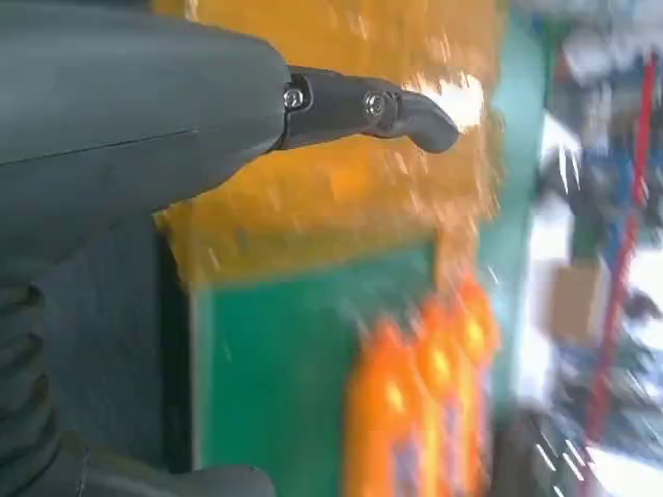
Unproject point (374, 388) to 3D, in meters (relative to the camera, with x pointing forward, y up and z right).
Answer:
(0.381, -0.122, 0.038)

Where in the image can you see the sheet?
[345, 155]

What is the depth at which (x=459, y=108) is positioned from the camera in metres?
0.511

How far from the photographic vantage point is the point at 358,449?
15.06 inches

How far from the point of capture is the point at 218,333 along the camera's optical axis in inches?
11.39

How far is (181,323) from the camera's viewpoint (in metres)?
0.279

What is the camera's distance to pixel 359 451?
1.251ft

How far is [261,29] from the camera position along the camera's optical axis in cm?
28.2

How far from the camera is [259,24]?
0.281 m

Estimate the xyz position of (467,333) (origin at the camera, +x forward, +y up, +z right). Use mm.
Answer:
(489, -96, 153)

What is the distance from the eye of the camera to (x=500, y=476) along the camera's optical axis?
814mm
